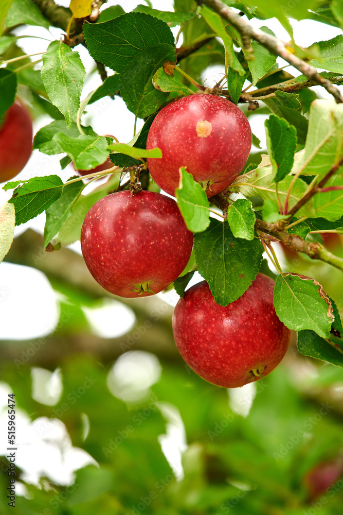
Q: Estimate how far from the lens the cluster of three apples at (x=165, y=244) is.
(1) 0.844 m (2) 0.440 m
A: 2
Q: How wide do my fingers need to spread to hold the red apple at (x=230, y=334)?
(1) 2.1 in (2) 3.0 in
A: 2
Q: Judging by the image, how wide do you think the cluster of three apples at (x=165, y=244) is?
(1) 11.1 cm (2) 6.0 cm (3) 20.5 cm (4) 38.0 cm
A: 1
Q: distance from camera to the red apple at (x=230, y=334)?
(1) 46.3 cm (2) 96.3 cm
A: 1
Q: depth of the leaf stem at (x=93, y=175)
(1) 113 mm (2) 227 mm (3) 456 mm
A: 3
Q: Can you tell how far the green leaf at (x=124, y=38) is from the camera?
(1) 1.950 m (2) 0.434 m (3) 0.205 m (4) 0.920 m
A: 2
